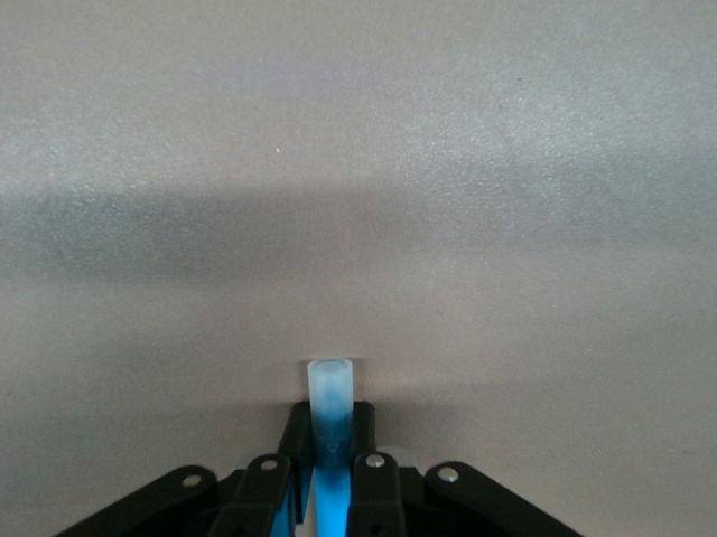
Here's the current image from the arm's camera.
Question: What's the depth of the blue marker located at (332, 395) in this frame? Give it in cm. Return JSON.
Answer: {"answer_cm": 14}

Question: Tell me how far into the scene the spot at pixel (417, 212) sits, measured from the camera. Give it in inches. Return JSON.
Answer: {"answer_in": 6}

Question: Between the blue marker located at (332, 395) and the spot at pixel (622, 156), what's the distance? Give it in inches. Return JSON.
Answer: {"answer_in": 5}

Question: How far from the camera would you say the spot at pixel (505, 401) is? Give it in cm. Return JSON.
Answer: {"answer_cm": 16}

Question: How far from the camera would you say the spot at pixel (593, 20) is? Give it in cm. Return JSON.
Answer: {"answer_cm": 13}

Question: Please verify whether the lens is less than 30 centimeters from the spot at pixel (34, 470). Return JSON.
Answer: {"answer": true}

